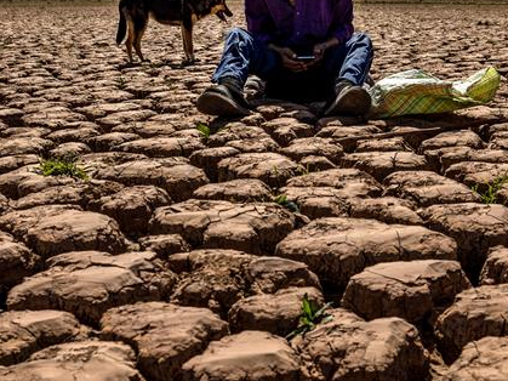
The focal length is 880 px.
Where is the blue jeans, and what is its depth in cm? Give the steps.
Position in the image: (292, 81)
Opposite edges: (220, 64), (369, 69)
Size in the image = √((369 − 220)² + (69 − 64)²) = 149 px
Physical size ≈ 63.7 cm
Distance from the camera = focal length × physical size / size in the image = 880 × 63.7 / 149 = 376.2 cm
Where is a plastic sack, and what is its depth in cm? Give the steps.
Position in the image: (431, 94)
Opposite edges: (370, 98), (500, 83)
Size in the image = √((500 − 370)² + (98 − 83)²) = 131 px
Physical size ≈ 50.6 cm
Distance from the camera = focal length × physical size / size in the image = 880 × 50.6 / 131 = 339.9 cm
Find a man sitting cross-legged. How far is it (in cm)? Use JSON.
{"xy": [296, 24], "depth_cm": 372.1}
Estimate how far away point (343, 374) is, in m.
1.72
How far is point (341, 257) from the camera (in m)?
2.11
